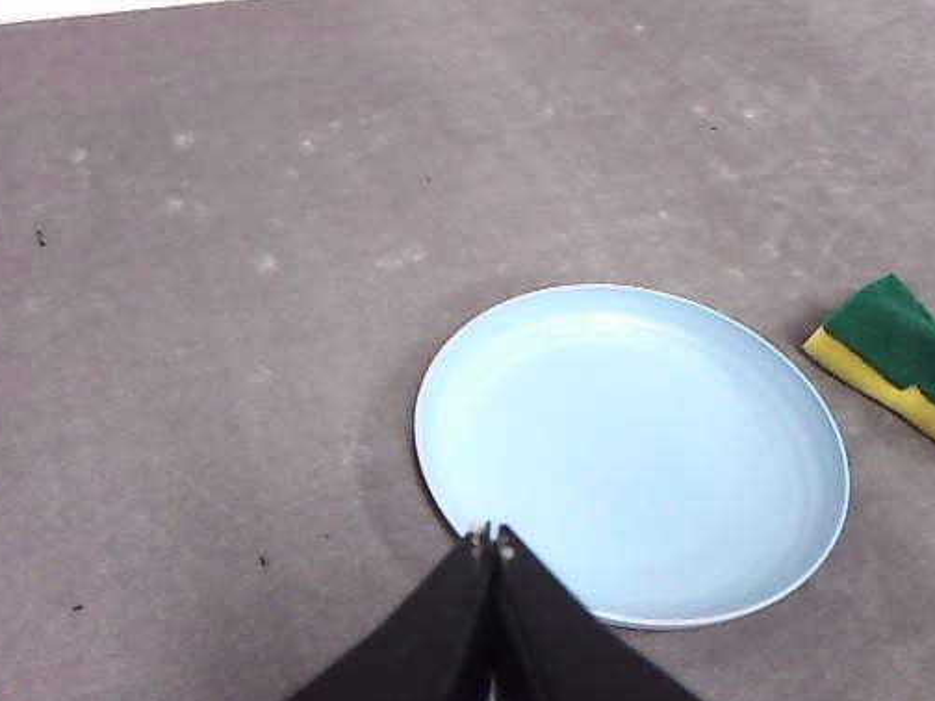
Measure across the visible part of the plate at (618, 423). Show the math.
Physical span ≈ 20.2 cm
Edges: (451, 340), (822, 561)
Span in the image = √((822 - 451)² + (561 - 340)²) = 432 px
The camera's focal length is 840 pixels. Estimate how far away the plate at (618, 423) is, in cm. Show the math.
Distance from the camera = focal length · physical span / span in the image = 840 · 20.2 / 432 = 39.3 cm
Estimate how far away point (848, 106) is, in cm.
67.3
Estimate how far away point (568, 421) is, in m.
0.42
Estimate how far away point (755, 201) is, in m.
0.58
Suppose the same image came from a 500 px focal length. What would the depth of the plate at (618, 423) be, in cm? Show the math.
Distance from the camera = focal length · physical span / span in the image = 500 · 20.2 / 432 = 23.4 cm
